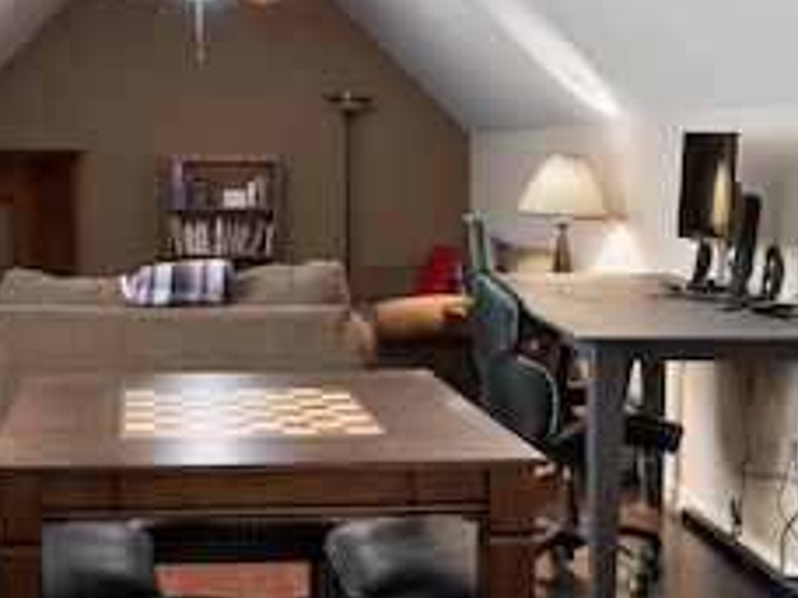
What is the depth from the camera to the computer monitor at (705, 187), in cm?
485.2
